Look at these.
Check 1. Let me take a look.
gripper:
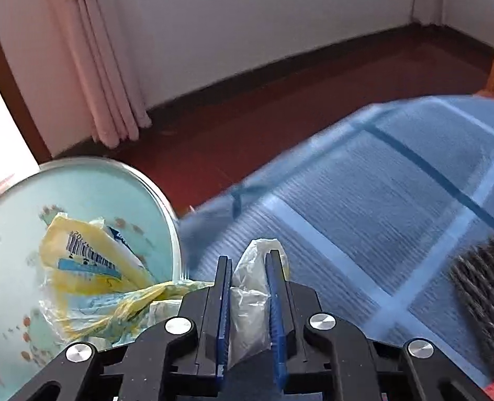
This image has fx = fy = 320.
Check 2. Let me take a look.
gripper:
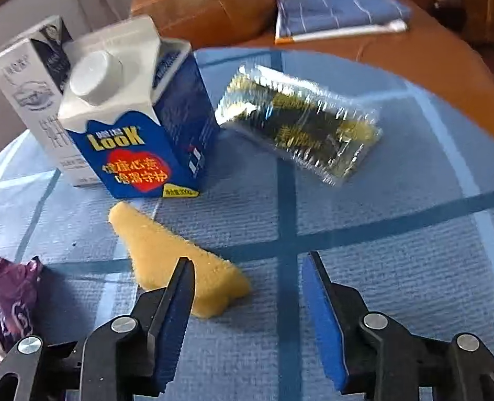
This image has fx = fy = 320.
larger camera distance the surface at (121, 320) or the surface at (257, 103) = the surface at (257, 103)
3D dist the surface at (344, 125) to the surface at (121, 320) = 160 millimeters
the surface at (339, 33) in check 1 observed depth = 1564 millimeters
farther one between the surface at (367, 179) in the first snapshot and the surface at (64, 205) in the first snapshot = the surface at (64, 205) in the first snapshot
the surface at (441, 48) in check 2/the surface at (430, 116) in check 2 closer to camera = the surface at (430, 116) in check 2
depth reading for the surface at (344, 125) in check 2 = 184 millimeters
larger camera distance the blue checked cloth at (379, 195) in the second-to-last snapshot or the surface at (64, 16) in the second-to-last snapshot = the surface at (64, 16) in the second-to-last snapshot
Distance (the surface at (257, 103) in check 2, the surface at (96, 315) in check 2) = 177 millimeters
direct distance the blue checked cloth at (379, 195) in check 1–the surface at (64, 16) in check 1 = 932 millimeters
